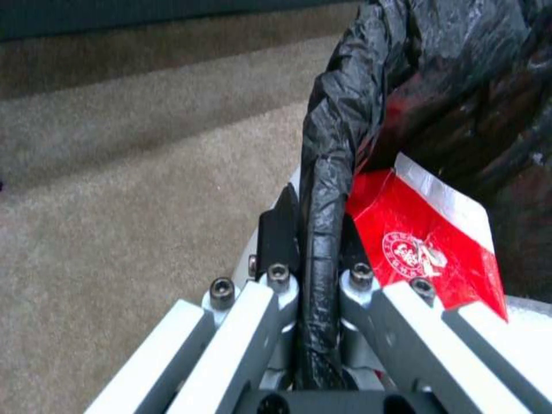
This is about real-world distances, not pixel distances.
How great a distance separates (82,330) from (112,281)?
0.178 feet

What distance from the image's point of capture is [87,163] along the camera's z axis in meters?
0.428

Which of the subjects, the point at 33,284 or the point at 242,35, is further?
the point at 242,35

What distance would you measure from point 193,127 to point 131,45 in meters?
0.174

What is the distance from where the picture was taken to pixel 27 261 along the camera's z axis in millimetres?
364

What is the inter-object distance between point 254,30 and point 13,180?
48.1 centimetres

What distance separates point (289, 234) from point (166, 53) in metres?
0.529

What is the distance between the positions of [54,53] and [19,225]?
23.7 cm

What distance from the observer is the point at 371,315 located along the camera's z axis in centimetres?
9.1

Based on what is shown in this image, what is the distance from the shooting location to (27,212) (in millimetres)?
384

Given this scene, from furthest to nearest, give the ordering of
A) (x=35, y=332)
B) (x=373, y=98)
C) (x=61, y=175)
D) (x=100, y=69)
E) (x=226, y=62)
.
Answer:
(x=226, y=62) > (x=100, y=69) > (x=61, y=175) > (x=35, y=332) > (x=373, y=98)

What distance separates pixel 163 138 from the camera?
0.478 m

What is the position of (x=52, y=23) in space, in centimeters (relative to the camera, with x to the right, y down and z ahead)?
(-23.2, -14.0, 29.2)

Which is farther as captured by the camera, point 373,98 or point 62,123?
point 62,123

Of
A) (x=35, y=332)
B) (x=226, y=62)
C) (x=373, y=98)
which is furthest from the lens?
(x=226, y=62)

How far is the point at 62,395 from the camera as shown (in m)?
0.325

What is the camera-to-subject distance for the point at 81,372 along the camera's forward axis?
1.109 feet

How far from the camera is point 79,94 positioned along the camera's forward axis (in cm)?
46.3

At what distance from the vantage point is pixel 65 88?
0.459m

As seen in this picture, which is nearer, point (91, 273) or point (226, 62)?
point (91, 273)

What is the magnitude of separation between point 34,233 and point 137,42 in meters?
0.308

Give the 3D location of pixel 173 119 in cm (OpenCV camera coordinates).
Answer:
(-18.0, -11.1, 49.7)

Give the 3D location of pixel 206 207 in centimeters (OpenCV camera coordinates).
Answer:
(-11.1, 0.4, 45.6)
